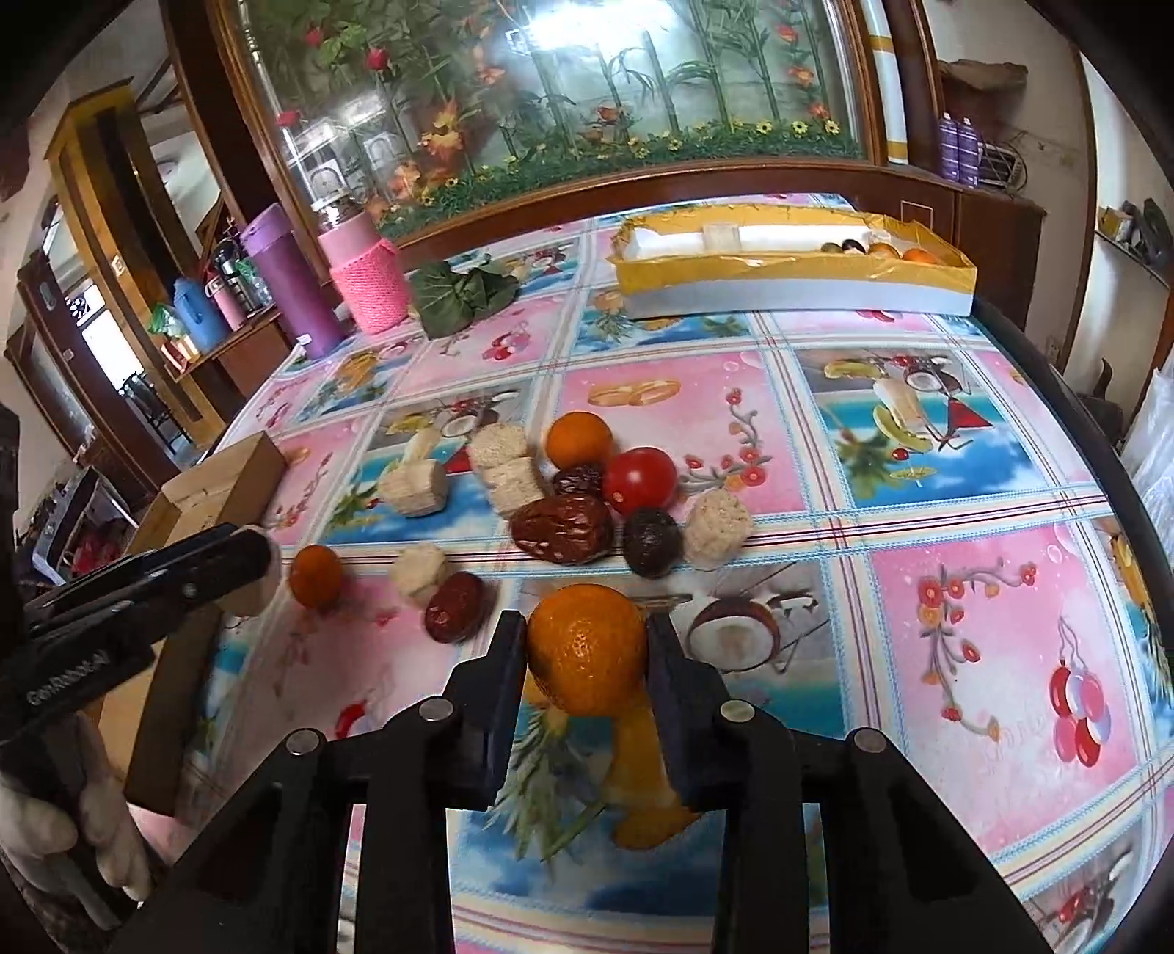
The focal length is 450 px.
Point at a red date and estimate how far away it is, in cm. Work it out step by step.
Position in the image: (456, 607)
Opposite edges: (434, 594), (482, 626)
Apparent span = sqrt((482 - 434)**2 + (626 - 594)**2) = 58 px
Physical span ~ 2.3 cm
Depth = focal length * physical span / apparent span = 450 * 2.3 / 58 = 17.8 cm
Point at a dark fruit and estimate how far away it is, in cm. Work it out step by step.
Position in the image: (651, 541)
Opposite edges: (652, 506), (652, 579)
Apparent span = 579 - 506 = 73 px
Physical span ~ 2.7 cm
Depth = focal length * physical span / apparent span = 450 * 2.7 / 73 = 16.6 cm
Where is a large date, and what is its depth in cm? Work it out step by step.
Position in the image: (562, 529)
Opposite edges: (554, 494), (569, 564)
Apparent span = sqrt((569 - 554)**2 + (564 - 494)**2) = 72 px
Physical span ~ 2.9 cm
Depth = focal length * physical span / apparent span = 450 * 2.9 / 72 = 18.1 cm
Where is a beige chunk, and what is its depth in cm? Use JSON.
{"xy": [419, 577], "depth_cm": 18.4}
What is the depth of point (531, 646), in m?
0.115
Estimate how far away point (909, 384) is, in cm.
20.3
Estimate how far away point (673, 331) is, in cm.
29.1
